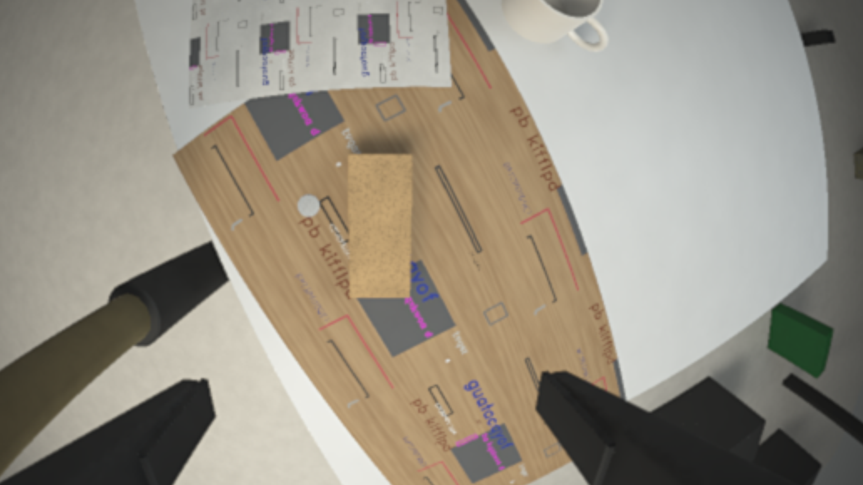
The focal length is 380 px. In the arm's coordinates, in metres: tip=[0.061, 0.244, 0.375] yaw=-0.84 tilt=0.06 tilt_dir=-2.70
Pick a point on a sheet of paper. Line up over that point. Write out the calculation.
Sheet of paper: at (315, 34)
Spot straight below the gripper: (376, 230)
Gap right in the image ≈ -0.065 m
Gap up in the image ≈ 0.218 m
Image right, in the arm's axes = (cos(yaw), sin(yaw)) = (cos(-0.84), sin(-0.84)) = (0.667, -0.745)
Image up, in the arm's axes = (-sin(yaw), cos(yaw)) = (0.745, 0.667)
Move = gap right · image right + gap up · image up = -0.065 · (0.667, -0.745) + 0.218 · (0.745, 0.667) = (0.119, 0.194) m
Goal = tip + move = (0.061, 0.244) + (0.119, 0.194) = (0.180, 0.438) m
Length of the move = √(0.119² + 0.194²) = 0.228 m
Lined up already (within 0.02 m)? 0.228 ≥ 0.02, so no
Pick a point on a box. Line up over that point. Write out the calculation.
Box: at (380, 224)
Spot straight below the gripper: (376, 230)
Gap right in the image ≈ 0.004 m
Gap up in the image ≈ 0.006 m
Image right, in the arm's axes = (cos(yaw), sin(yaw)) = (cos(-0.84), sin(-0.84)) = (0.667, -0.745)
Image up, in the arm's axes = (-sin(yaw), cos(yaw)) = (0.745, 0.667)
Move = gap right · image right + gap up · image up = 0.004 · (0.667, -0.745) + 0.006 · (0.745, 0.667) = (0.007, 0.001) m
Goal = tip + move = (0.061, 0.244) + (0.007, 0.001) = (0.068, 0.245) m
Length of the move = √(0.007² + 0.001²) = 0.007 m
Lined up already (within 0.02 m)? 0.007 < 0.02, so yes
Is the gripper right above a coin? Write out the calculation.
Coin: at (308, 204)
Spot straight below the gripper: (376, 230)
Gap right in the image ≈ -0.074 m
Gap up in the image ≈ 0.026 m
Image right, in the arm's axes = (cos(yaw), sin(yaw)) = (cos(-0.84), sin(-0.84)) = (0.667, -0.745)
Image up, in the arm's axes = (-sin(yaw), cos(yaw)) = (0.745, 0.667)
Move = gap right · image right + gap up · image up = -0.074 · (0.667, -0.745) + 0.026 · (0.745, 0.667) = (-0.030, 0.072) m
Goal = tip + move = (0.061, 0.244) + (-0.030, 0.072) = (0.031, 0.316) m
Length of the move = √((-0.030)² + 0.072²) = 0.078 m
Lined up (within 0.02 m)? 0.078 ≥ 0.02, so no
